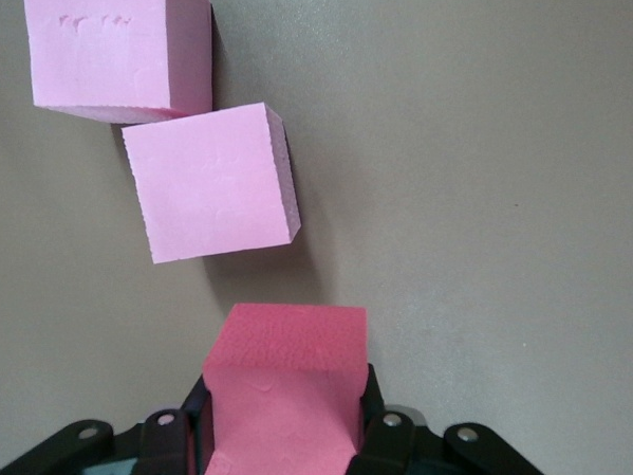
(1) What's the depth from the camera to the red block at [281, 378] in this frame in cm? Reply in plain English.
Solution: Its depth is about 13.1cm.
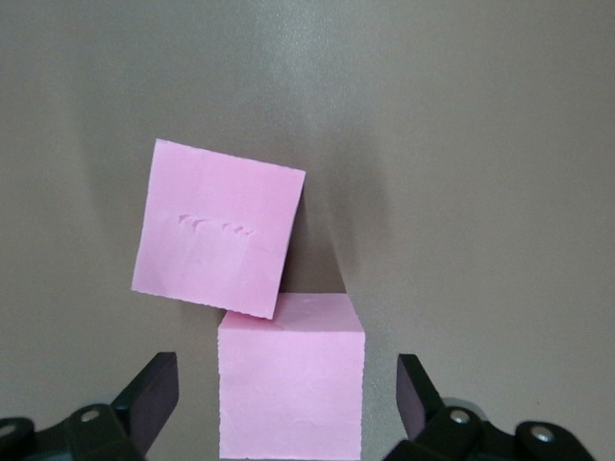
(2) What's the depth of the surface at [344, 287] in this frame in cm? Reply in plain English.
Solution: Its depth is about 21.6cm.
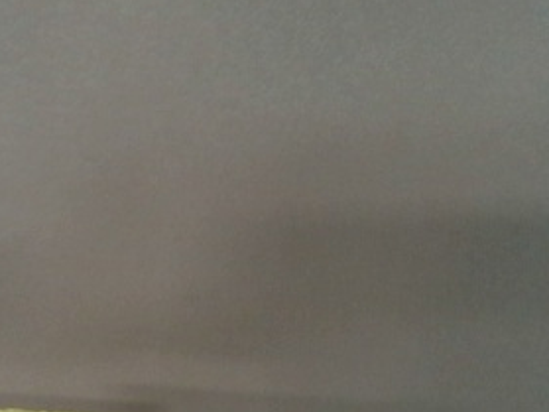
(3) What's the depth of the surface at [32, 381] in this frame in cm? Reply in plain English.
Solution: Its depth is about 22.2cm.
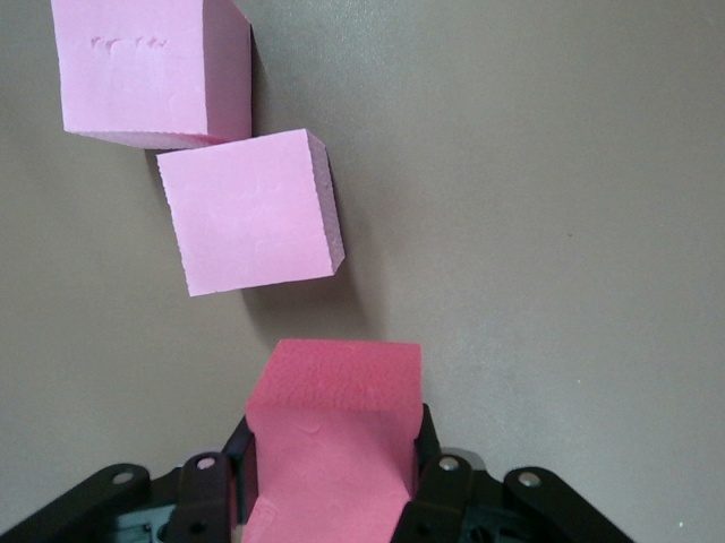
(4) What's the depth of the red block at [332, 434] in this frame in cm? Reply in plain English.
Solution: Its depth is about 13.2cm.
